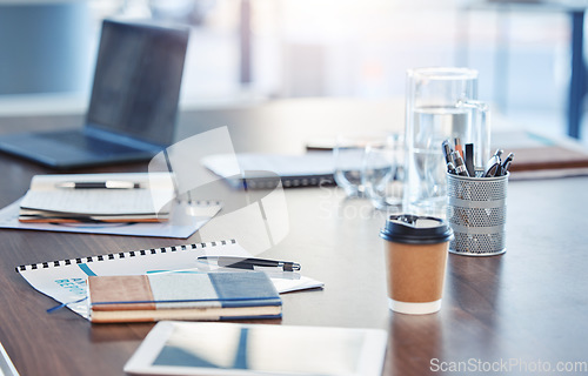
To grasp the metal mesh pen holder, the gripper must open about 0.08 m.
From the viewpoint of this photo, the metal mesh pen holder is 1.57 m away.
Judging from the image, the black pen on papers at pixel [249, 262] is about 0.13 m long.
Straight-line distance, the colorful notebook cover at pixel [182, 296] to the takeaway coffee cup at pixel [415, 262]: 0.26 m.
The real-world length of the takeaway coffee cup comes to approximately 0.11 m.
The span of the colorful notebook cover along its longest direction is 0.21 m.
